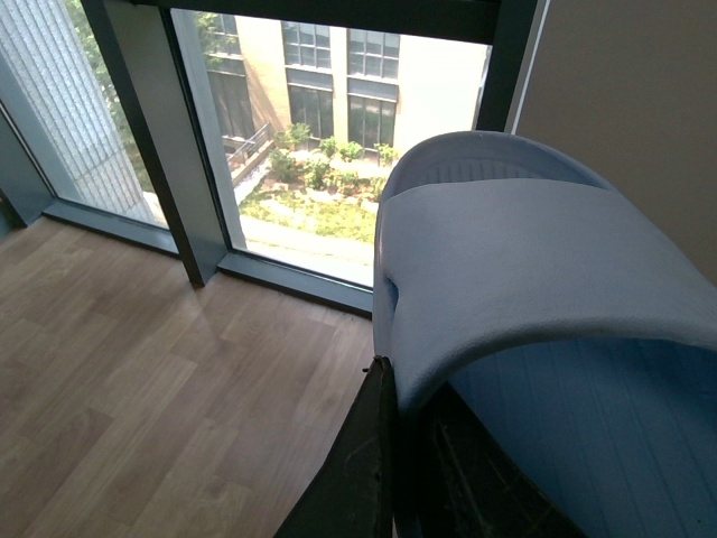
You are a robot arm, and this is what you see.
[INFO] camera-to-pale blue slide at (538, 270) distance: 8.7 cm
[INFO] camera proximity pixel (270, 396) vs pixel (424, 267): pixel (424, 267)
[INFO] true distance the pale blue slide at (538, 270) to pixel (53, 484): 104.4 cm
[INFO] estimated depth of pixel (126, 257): 128.0 cm
